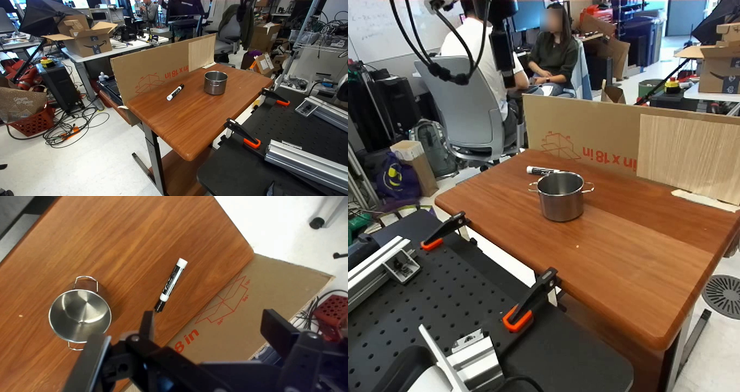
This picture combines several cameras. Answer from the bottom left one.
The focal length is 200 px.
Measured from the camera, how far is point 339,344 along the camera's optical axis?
0.116m

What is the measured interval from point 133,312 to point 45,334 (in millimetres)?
173

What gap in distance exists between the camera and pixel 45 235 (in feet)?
1.086

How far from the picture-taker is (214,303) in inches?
17.24

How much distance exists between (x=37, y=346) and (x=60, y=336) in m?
0.118

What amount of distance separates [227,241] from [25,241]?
36.1 centimetres

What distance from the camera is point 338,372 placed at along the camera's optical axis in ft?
0.370

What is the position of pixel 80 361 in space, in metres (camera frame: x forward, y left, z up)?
(0.094, 0.044, -0.032)

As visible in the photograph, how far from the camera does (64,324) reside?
347 millimetres

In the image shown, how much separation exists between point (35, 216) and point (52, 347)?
9.73 inches

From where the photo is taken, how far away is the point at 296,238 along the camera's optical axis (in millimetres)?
490

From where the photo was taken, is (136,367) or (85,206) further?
(85,206)

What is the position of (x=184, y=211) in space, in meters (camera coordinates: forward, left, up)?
(0.367, -0.019, 0.151)

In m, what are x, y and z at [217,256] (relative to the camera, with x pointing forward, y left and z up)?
(0.412, -0.089, 0.079)

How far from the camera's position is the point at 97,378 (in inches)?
3.39

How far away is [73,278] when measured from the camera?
0.364 meters

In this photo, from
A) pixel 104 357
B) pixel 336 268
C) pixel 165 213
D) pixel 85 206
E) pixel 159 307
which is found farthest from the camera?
pixel 336 268

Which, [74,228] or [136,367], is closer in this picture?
[136,367]

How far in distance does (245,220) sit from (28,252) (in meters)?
0.424

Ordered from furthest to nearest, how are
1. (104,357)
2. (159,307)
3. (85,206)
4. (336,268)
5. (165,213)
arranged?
1. (336,268)
2. (159,307)
3. (165,213)
4. (85,206)
5. (104,357)

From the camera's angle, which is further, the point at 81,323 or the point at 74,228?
the point at 81,323

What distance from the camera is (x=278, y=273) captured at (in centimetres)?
35.5
